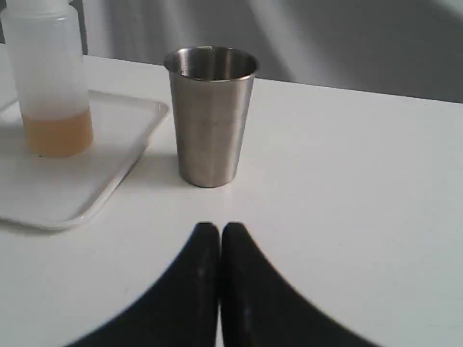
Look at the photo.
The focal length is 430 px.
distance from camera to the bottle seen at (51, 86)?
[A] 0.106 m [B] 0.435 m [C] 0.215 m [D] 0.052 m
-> B
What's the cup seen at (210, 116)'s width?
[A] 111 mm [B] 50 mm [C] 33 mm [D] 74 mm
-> D
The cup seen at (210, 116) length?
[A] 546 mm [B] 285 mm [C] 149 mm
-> C
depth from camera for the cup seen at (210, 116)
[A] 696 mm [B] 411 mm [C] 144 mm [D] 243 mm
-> B
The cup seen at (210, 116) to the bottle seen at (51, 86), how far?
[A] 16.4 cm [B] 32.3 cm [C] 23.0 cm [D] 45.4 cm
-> A
